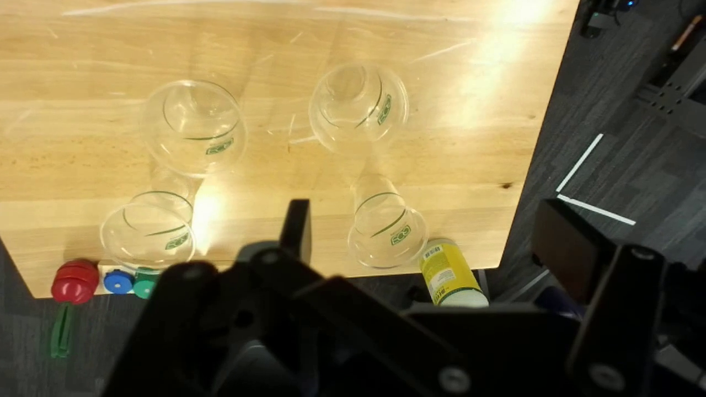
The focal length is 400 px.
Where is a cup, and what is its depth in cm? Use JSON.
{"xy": [388, 236], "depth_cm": 60.4}
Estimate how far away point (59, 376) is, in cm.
213.6
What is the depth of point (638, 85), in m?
1.466
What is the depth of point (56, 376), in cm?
213.9
